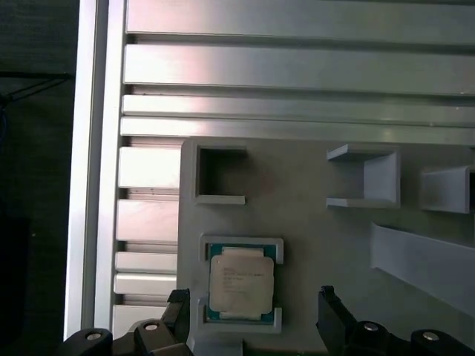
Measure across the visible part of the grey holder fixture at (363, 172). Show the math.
True size ≈ 3.8 cm
Edges: (363, 144), (363, 207)
Apparent size = 207 - 144 = 63 px
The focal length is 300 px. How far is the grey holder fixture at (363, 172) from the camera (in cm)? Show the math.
Distance = focal length · true size / apparent size = 300 · 3.8 / 63 = 18.1 cm
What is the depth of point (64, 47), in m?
1.119
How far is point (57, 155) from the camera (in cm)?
108.8
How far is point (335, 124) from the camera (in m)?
0.224
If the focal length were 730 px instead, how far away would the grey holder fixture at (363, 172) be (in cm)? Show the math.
Distance = focal length · true size / apparent size = 730 · 3.8 / 63 = 44.0 cm
